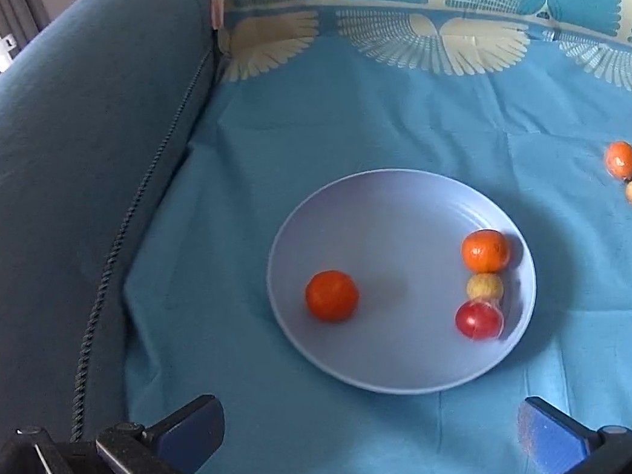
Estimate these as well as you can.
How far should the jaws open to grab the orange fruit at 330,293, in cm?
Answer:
3.8 cm.
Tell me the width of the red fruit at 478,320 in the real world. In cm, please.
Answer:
3.3 cm.
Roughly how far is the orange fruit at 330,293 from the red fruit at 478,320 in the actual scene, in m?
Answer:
0.103 m.
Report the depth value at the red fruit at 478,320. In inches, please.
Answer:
12.0 in.
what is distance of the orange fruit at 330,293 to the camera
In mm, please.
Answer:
310 mm.
